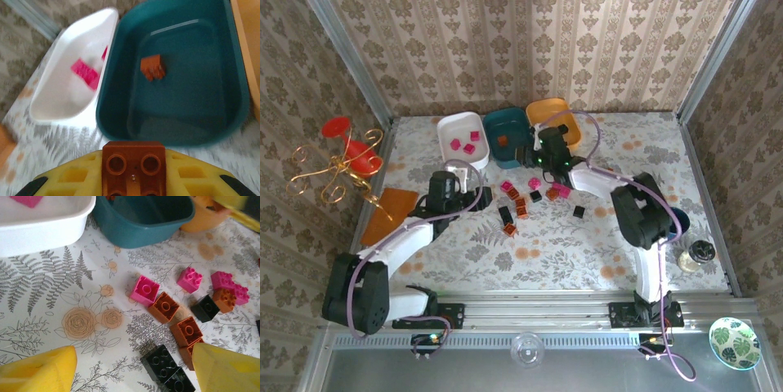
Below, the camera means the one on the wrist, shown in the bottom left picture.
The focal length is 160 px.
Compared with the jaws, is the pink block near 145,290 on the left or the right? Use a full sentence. The side of the gripper that the pink block near 145,290 is on is the right.
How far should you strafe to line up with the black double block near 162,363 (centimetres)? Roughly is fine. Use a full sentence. The arm's lateral step to align the jaws with the black double block near 162,363 is 4 centimetres to the right.
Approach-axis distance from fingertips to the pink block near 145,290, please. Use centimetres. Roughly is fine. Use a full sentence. The forward distance from the fingertips along the gripper's axis to the pink block near 145,290 is 14 centimetres.
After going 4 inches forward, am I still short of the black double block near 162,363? No
